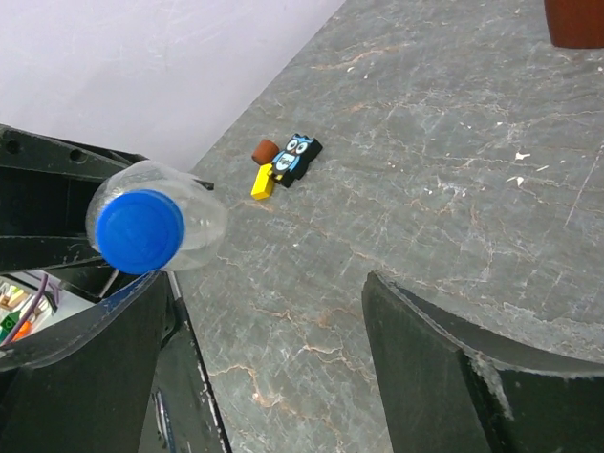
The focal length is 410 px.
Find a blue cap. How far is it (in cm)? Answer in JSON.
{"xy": [140, 222], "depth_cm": 14.4}
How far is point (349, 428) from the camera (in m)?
0.30
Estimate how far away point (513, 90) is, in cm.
37.2
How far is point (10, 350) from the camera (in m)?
0.08
